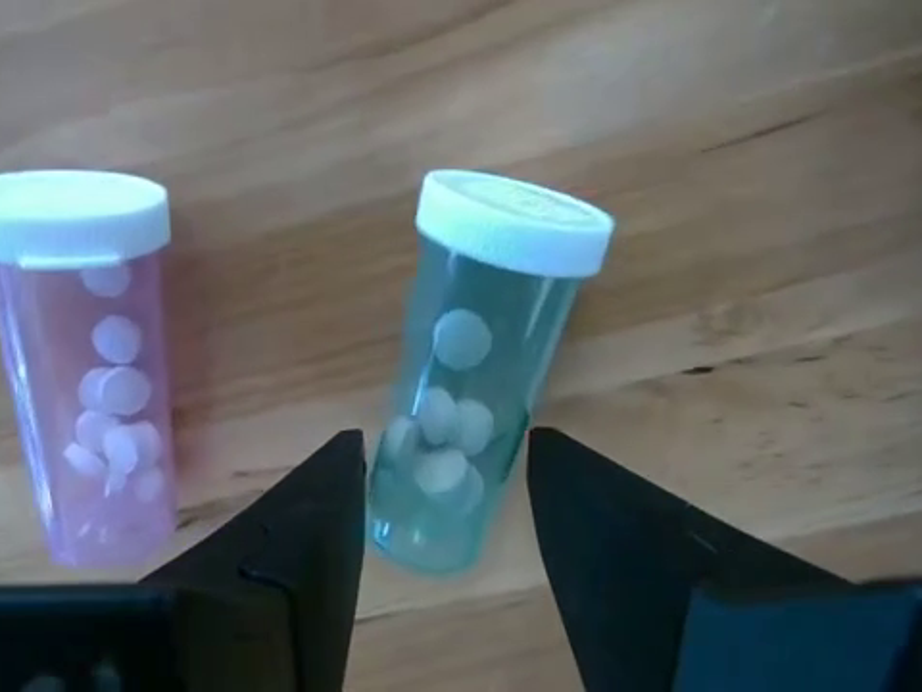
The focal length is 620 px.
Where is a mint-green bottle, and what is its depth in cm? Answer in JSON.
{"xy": [473, 375], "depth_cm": 9.4}
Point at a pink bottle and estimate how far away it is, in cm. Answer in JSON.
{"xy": [87, 366], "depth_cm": 9.4}
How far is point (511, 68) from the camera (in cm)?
9.5
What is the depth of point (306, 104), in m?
0.097
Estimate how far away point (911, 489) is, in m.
0.128
